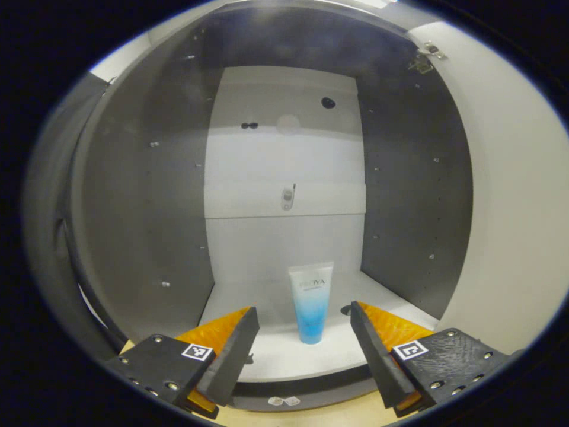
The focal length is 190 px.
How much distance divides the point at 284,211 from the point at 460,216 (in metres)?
0.324

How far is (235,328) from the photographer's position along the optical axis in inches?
4.04

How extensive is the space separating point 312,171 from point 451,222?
29.9 cm

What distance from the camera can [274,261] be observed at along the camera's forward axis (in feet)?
1.323

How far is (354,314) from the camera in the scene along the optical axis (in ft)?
0.403

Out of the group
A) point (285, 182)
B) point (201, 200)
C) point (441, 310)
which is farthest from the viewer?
point (285, 182)

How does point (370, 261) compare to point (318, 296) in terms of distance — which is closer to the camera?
point (318, 296)

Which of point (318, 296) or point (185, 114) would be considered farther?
point (185, 114)

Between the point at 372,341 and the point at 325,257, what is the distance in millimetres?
350

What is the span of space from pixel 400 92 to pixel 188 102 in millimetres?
374

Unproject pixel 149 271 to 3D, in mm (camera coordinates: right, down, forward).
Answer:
(-135, 62, 142)

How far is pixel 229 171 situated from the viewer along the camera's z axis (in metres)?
0.377

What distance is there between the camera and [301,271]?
19.3 centimetres

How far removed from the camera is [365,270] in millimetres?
416

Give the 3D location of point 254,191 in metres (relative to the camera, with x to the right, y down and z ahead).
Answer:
(-0.062, -0.052, 0.386)

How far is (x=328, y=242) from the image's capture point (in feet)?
1.369

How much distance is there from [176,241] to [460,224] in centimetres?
37.8

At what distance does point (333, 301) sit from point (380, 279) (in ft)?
0.432

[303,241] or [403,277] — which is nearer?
[403,277]

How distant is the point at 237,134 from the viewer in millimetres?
377

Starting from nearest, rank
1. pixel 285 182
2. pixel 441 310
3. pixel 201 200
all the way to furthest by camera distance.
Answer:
pixel 441 310
pixel 201 200
pixel 285 182

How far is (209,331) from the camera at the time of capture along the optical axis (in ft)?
0.311

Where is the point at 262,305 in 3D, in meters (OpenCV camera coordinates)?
(-0.045, 0.191, 0.310)
